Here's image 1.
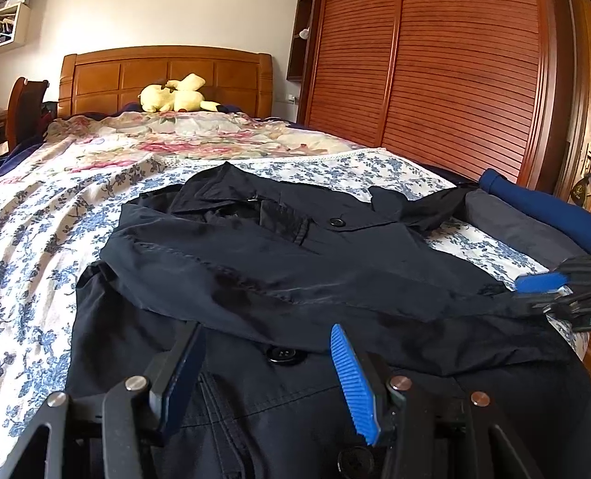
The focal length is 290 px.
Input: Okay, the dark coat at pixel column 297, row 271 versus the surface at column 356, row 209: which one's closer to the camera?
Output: dark coat at pixel column 297, row 271
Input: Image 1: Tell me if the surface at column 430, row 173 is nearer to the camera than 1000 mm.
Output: Yes.
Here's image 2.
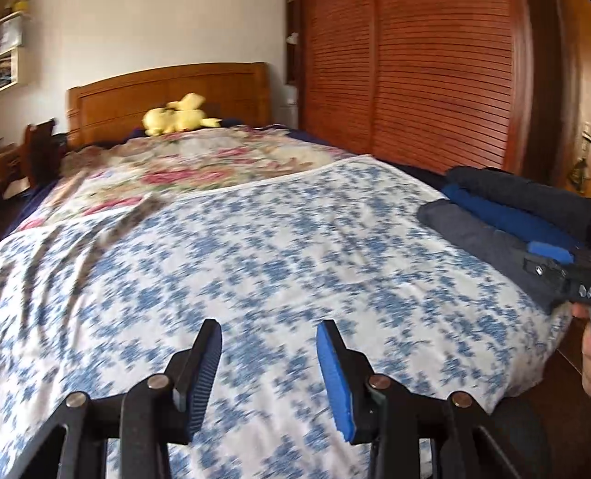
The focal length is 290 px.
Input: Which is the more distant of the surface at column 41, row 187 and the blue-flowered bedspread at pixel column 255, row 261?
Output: surface at column 41, row 187
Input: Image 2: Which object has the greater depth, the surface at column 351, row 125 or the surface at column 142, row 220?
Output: surface at column 351, row 125
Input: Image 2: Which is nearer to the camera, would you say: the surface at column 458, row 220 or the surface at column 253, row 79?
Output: surface at column 458, row 220
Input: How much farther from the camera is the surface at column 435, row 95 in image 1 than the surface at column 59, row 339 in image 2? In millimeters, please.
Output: 607
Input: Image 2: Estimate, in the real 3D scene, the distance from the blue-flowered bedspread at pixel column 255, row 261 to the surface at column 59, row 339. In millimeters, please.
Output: 377
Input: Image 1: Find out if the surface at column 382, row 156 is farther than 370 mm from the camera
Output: Yes.
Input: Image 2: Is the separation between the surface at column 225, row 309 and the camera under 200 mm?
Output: No.
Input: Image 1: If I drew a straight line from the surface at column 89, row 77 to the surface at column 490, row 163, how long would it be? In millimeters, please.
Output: 2105
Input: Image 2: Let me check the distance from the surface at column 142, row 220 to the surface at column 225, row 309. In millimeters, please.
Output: 420
